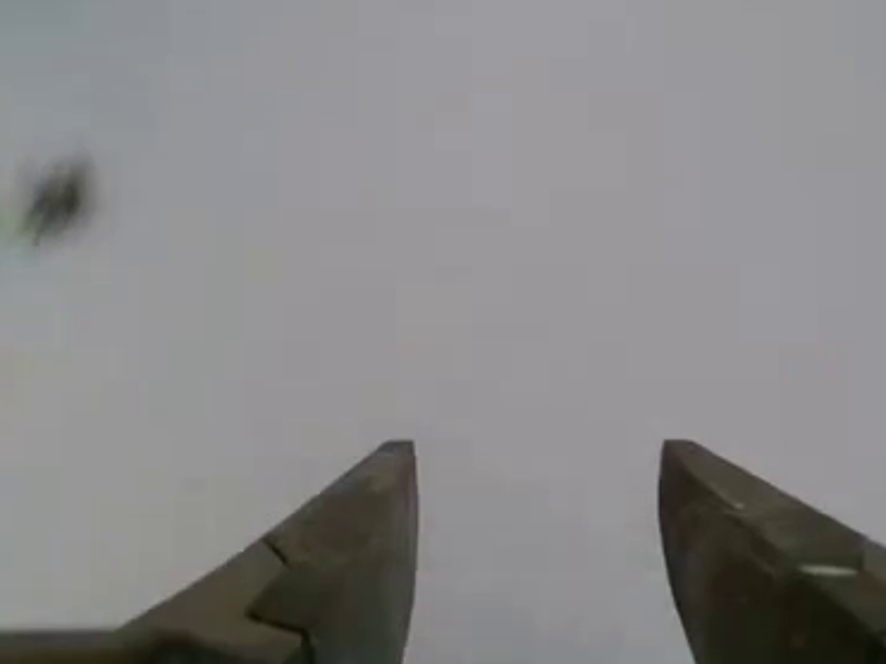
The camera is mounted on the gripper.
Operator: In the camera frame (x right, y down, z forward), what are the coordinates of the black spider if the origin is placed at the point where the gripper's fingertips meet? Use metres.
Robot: (-0.161, -0.075, 0.176)
